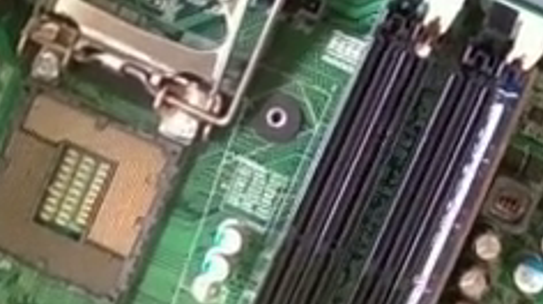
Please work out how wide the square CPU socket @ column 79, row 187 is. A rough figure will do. ~4 centimeters
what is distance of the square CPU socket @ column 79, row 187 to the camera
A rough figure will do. ~22 centimeters
